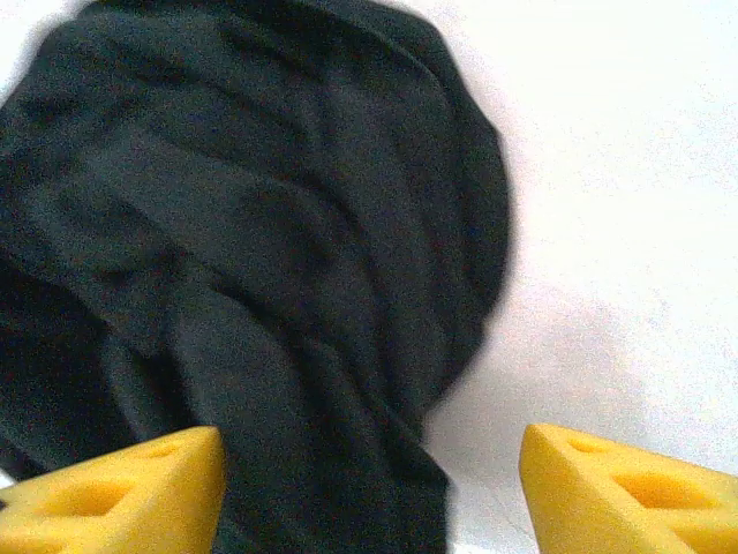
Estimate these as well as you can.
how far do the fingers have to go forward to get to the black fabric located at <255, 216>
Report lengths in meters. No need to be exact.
Looks like 0.07 m.
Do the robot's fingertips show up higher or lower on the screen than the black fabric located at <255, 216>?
In the picture, the robot's fingertips appear lower than the black fabric located at <255, 216>.
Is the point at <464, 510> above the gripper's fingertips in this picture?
No.
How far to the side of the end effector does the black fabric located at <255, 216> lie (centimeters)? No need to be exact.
Around 4 cm to the left.
